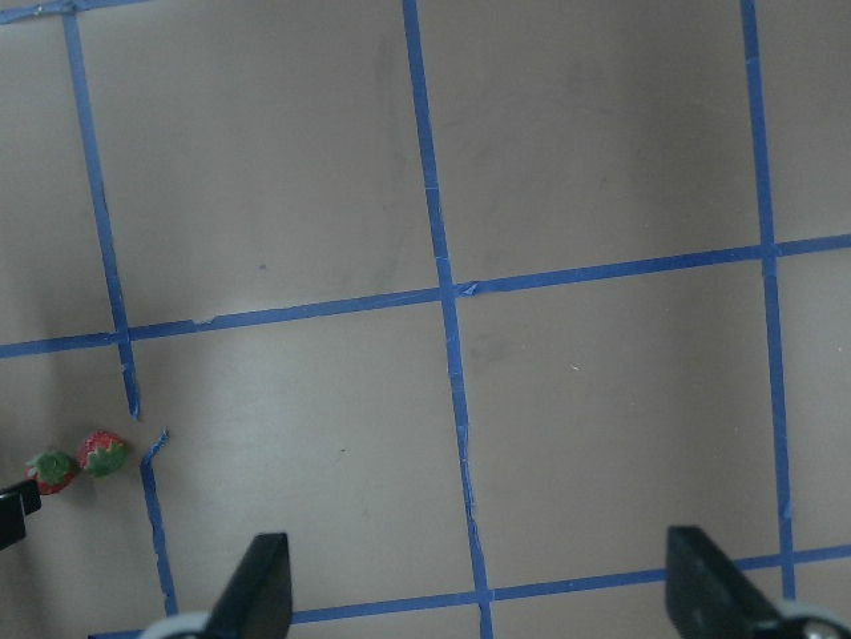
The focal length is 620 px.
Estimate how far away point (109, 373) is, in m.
0.46
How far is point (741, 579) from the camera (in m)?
0.12
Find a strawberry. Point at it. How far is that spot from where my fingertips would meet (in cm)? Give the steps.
Where the fingertips would meet: at (474, 544), depth ≈ 16.0 cm
Strawberry: at (101, 453), depth ≈ 43.7 cm
Forward = object depth - fingertip depth = 43.7 - 16.0 = 27.7 cm
Right of the fingertips ≈ -24.3 cm
Down from the fingertips ≈ 3.5 cm
Total distance = √(forward² + right² + down²) = √(27.7² + (-24.3)² + 3.5²) = 37.0 cm
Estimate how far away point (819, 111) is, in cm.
43.4
